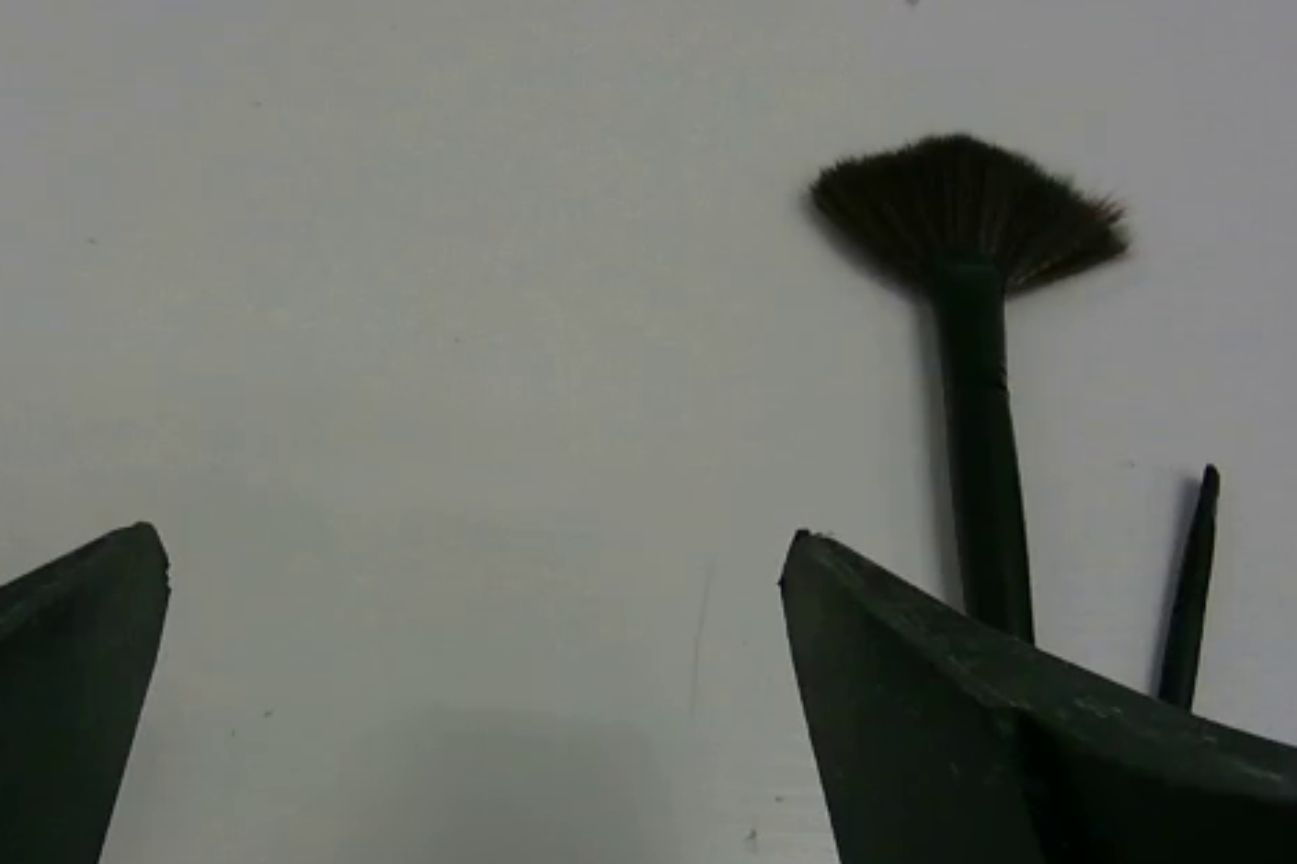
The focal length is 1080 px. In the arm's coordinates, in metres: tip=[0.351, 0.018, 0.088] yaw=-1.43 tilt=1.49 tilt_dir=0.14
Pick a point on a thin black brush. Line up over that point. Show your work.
Thin black brush: at (1182, 647)
Where the gripper would land: (499, 754)
Error right in the picture ~ 0.142 m
Error up in the picture ~ 0.017 m
Picture right, in the arm's axes = (cos(yaw), sin(yaw)) = (cos(-1.43), sin(-1.43)) = (0.140, -0.990)
Picture up, in the arm's axes = (-sin(yaw), cos(yaw)) = (0.990, 0.140)
Move = error right * picture right + error up * picture up = 0.142 * (0.140, -0.990) + 0.017 * (0.990, 0.140) = (0.037, -0.138) m
New position = tip + move = (0.351, 0.018) + (0.037, -0.138) = (0.388, -0.120) m
Distance to move = sqrt(0.037**2 + (-0.138)**2) = 0.143 m
Lined up before moving (within 0.02 m)? 0.143 >= 0.02, so no
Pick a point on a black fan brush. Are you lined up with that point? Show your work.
Black fan brush: at (956, 213)
Where the gripper would land: (499, 754)
Error right in the picture ~ 0.120 m
Error up in the picture ~ 0.133 m
Picture right, in the arm's axes = (cos(yaw), sin(yaw)) = (cos(-1.43), sin(-1.43)) = (0.140, -0.990)
Picture up, in the arm's axes = (-sin(yaw), cos(yaw)) = (0.990, 0.140)
Move = error right * picture right + error up * picture up = 0.120 * (0.140, -0.990) + 0.133 * (0.990, 0.140) = (0.148, -0.100) m
New position = tip + move = (0.351, 0.018) + (0.148, -0.100) = (0.499, -0.082) m
Distance to move = sqrt(0.148**2 + (-0.100)**2) = 0.179 m
Lined up (within 0.02 m)? 0.179 >= 0.02, so no
